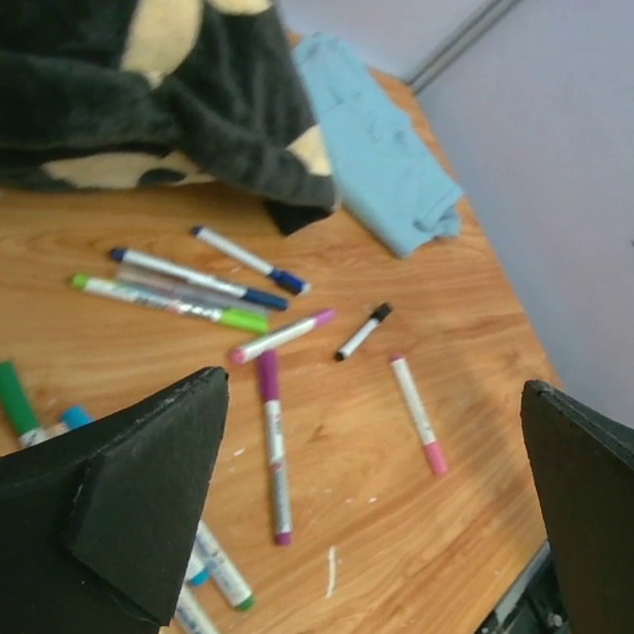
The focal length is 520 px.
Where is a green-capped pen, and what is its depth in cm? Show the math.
Position in the image: (141, 295)
Edge pixels: (72, 278), (267, 325)
Size in the image = √((267 - 72)² + (325 - 278)²) = 201 px
Actual size ≈ 13.9 cm
Depth = focal length × actual size / size in the image = 520 × 13.9 / 201 = 36.0 cm
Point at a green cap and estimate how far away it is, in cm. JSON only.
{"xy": [19, 411], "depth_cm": 26.4}
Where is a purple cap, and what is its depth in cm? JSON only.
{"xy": [267, 361], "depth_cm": 39.5}
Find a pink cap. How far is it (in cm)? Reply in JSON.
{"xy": [433, 450], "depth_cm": 49.1}
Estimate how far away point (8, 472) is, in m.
0.07
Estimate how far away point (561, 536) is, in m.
0.11
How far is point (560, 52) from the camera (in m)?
0.80
